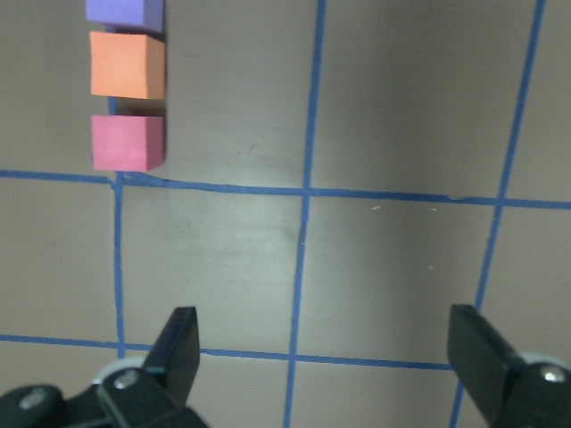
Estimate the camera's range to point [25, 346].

57 cm.

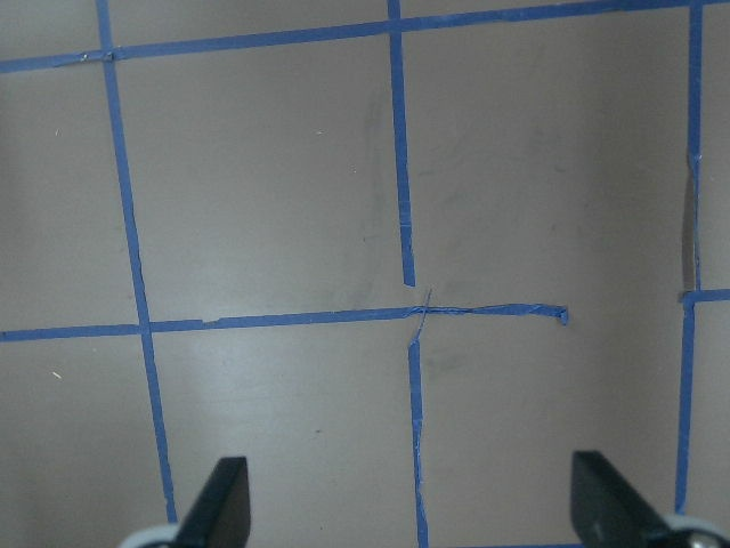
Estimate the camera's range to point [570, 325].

46 cm.

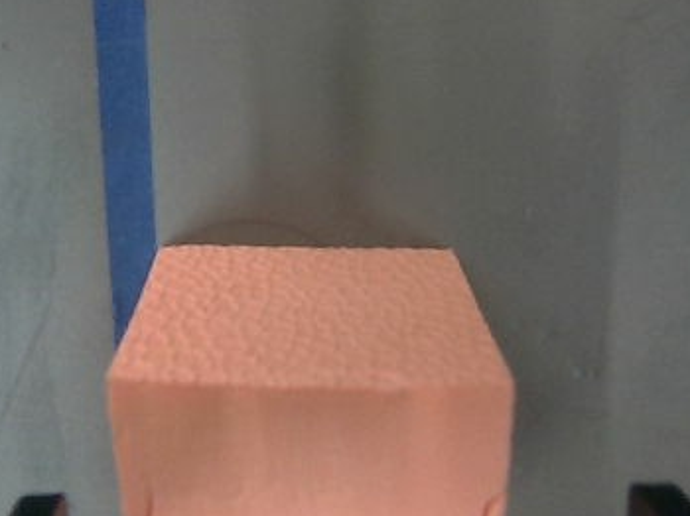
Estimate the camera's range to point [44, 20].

17 cm.

